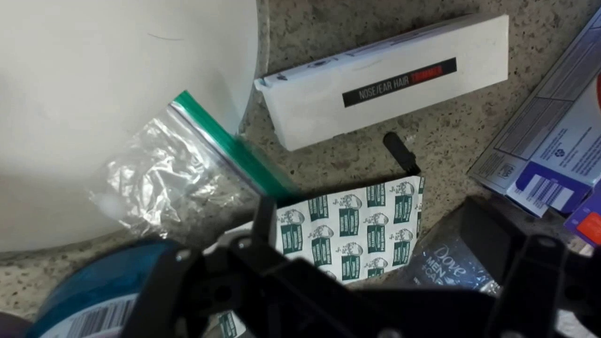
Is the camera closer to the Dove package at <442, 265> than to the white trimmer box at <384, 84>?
no

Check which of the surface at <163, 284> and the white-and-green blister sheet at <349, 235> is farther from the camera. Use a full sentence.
Depth comparison of the surface at <163, 284> and the white-and-green blister sheet at <349, 235>: the farther is the white-and-green blister sheet at <349, 235>.

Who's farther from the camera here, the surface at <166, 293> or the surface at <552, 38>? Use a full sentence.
Checking the surface at <166, 293> against the surface at <552, 38>, the farther from the camera turns out to be the surface at <552, 38>.

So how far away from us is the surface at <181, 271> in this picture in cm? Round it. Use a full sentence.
The camera is separated from the surface at <181, 271> by 10 cm.

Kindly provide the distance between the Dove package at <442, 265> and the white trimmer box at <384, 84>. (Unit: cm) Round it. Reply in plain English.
Straight-line distance, the Dove package at <442, 265> to the white trimmer box at <384, 84>: 17 cm.

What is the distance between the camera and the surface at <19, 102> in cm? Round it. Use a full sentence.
In this image, the depth of the surface at <19, 102> is roughly 20 cm.

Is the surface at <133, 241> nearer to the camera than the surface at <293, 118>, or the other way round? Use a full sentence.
Depth-wise, of the surface at <293, 118> and the surface at <133, 241>, the nearer is the surface at <293, 118>.

